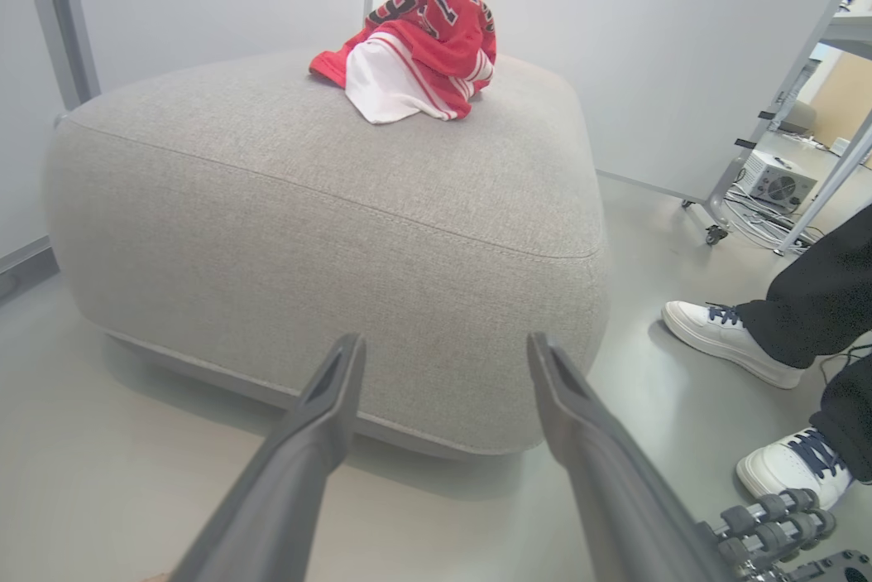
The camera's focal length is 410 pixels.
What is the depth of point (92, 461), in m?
0.45
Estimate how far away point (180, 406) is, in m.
0.52
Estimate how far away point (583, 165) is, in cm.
47.3
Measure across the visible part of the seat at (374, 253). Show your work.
True size ≈ 54.3 cm
Edge pixels: (52, 247), (611, 259)
Size in pixels = √((611 − 52)² + (259 − 247)²) = 559 px
